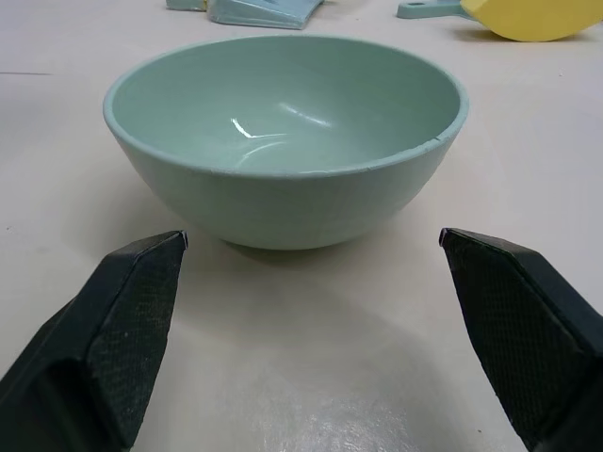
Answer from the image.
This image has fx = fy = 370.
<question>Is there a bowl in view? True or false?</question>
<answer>True.</answer>
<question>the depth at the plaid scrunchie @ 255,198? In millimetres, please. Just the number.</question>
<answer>Not in view.</answer>
